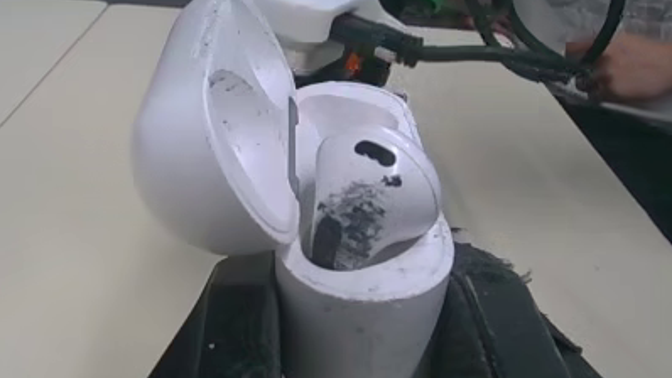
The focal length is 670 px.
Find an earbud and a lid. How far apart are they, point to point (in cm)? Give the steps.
Earbud: at (375, 179), depth ~ 7.3 cm
Lid: at (215, 127), depth ~ 7.4 cm
Difference across the image ~ 1.9 cm
Depth difference = 7.4 - 7.3 = 0.1 cm
Straight-line distance = sqrt(difference across the image**2 + depth difference**2) = sqrt(1.9**2 + 0.1**2) = 1.9 cm
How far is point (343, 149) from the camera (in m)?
0.076
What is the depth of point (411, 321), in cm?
7.3
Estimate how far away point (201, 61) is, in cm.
8.1
